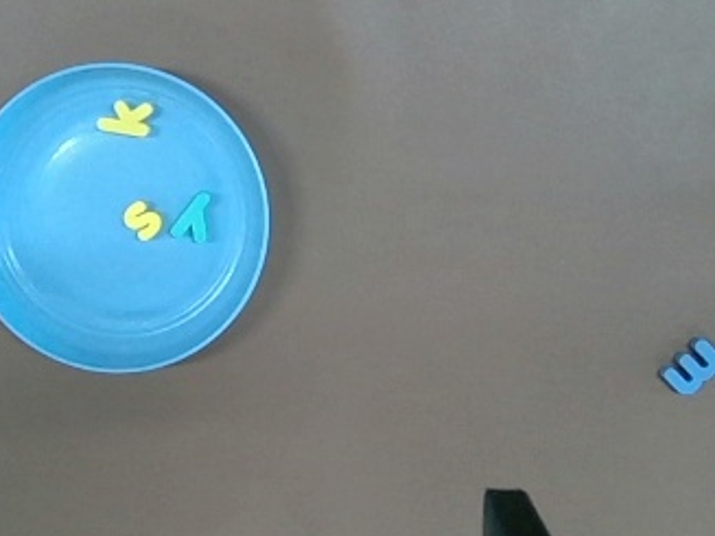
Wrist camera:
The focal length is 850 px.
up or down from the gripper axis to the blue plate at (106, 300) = down
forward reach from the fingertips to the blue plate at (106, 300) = 16 in
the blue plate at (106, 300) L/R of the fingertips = left
